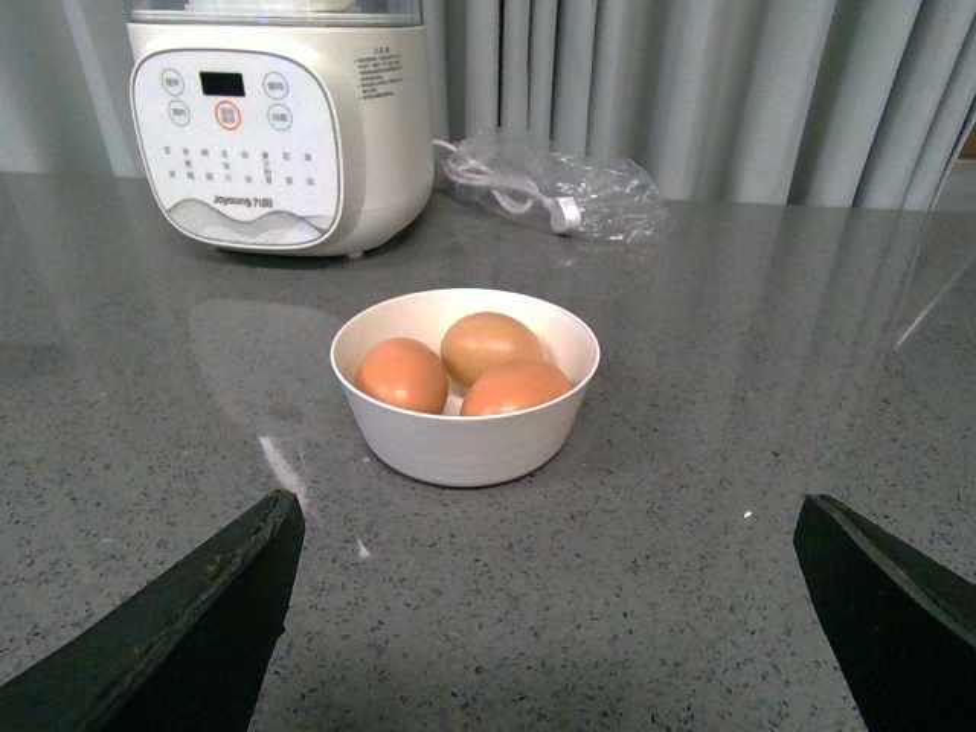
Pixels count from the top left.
Whether the egg at (401, 372) is to the gripper's right. Reply YES or NO. NO
How far away is the bowl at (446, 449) from the hand's fingertips in inches? Answer in a sentence. The gap between the jaw tips and the bowl is about 5.4 inches.
Going 4 inches along the direction the fingers point: short of the egg at (401, 372) still? Reply YES or NO. YES
